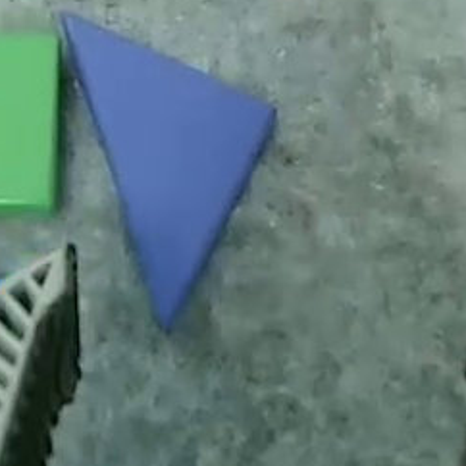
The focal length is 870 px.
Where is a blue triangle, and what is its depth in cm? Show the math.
Position in the image: (181, 135)
Edges: (112, 172), (273, 120)
Span in pixels = √((273 - 112)² + (172 - 120)²) = 169 px
Physical span ≈ 3.3 cm
Depth = focal length · physical span / span in pixels = 870 · 3.3 / 169 = 17.0 cm
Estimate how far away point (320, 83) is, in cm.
18.5
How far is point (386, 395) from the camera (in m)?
0.159
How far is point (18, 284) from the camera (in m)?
0.118
